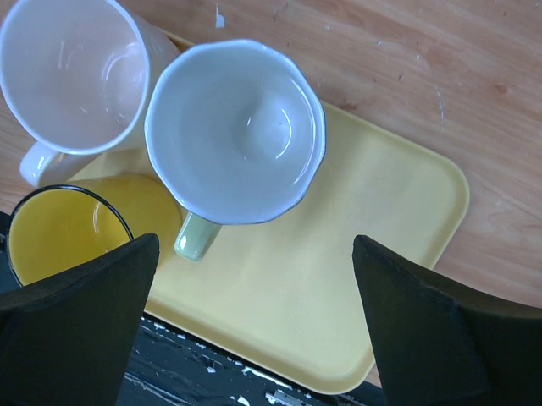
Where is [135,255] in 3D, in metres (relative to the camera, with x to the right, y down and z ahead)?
(-0.051, 0.021, 0.126)

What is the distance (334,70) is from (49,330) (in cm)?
23.4

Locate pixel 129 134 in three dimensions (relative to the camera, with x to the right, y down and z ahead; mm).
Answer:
(-77, -37, 181)

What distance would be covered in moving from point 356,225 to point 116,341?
0.196 meters

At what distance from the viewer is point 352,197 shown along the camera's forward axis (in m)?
0.258

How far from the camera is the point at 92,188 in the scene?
0.644 feet

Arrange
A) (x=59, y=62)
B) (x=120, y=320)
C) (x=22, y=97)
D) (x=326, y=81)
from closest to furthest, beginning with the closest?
(x=120, y=320) → (x=22, y=97) → (x=59, y=62) → (x=326, y=81)

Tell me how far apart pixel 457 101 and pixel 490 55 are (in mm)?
36

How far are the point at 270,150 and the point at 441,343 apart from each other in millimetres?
196

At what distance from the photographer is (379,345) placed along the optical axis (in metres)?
0.116

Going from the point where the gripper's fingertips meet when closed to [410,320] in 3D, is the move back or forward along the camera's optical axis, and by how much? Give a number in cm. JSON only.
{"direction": "back", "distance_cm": 5.7}

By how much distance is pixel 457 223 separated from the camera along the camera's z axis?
243 millimetres

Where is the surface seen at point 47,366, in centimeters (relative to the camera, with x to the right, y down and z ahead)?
(-5.2, 3.9, 7.6)

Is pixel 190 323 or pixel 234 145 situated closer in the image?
pixel 234 145

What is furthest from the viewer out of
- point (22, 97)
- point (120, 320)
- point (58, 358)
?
point (22, 97)

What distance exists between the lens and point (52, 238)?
0.230m

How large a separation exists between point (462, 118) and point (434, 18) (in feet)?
0.243

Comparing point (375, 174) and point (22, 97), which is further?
point (375, 174)

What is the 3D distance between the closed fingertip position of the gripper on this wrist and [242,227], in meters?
0.125

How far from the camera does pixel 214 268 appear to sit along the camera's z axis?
28.3 centimetres

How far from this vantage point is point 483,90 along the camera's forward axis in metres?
0.236

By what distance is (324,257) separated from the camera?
270 mm

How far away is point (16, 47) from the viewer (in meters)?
0.180

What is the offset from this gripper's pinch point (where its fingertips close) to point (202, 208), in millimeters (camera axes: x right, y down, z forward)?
(-25, -16, 6)

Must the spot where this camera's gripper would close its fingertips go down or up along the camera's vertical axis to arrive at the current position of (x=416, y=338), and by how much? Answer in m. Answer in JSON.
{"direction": "down", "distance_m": 0.018}

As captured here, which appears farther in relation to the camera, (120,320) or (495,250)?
(495,250)

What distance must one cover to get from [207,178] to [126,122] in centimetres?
12.0
